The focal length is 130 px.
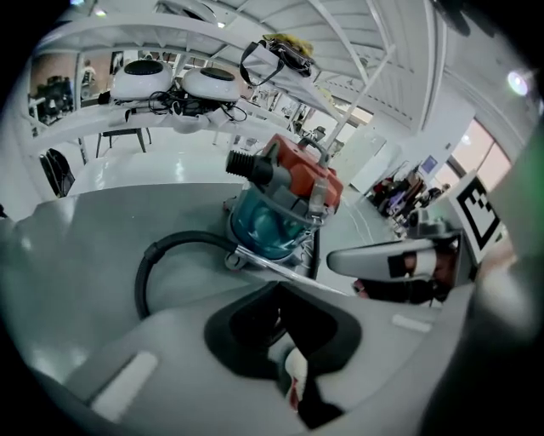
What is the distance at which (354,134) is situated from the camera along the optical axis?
3.118m

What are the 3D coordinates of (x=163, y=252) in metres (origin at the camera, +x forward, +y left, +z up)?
(0.295, 0.321, -0.098)

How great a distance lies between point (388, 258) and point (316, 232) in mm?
730

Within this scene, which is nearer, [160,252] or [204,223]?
[160,252]

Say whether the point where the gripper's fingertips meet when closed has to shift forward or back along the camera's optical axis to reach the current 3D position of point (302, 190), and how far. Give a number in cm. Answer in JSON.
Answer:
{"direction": "forward", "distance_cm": 17.8}

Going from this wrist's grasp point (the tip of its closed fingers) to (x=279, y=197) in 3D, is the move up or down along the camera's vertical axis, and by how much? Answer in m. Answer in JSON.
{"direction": "up", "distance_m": 0.101}

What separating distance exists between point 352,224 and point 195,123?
5.116 ft

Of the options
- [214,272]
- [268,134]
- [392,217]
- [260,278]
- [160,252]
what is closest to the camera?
[160,252]

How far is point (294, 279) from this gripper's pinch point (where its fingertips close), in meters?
0.380

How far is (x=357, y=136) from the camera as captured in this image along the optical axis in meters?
3.080

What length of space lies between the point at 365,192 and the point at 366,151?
3.953 ft

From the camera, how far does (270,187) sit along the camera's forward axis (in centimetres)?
28.3

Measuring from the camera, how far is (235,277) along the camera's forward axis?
17.55 inches

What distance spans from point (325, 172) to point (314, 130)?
467.8cm

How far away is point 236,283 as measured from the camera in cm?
43.5

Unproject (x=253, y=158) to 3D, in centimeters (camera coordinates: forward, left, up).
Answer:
(24.3, 4.3, 12.1)

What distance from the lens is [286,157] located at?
26.6cm

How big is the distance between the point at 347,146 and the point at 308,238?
13.093 feet

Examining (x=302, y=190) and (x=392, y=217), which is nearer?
(x=302, y=190)

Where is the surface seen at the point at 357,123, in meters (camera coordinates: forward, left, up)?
(3.375, -2.849, 3.306)

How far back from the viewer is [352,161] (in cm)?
328.2

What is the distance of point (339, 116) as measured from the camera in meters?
0.828

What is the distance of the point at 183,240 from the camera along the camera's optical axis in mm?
322

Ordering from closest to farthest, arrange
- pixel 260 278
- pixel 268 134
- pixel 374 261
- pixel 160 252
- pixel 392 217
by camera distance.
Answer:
pixel 374 261 → pixel 160 252 → pixel 260 278 → pixel 268 134 → pixel 392 217

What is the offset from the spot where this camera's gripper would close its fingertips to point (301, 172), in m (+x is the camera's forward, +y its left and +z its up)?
(0.160, -0.050, 0.155)

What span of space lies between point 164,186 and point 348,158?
427.7 centimetres

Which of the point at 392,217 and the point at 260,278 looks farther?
the point at 392,217
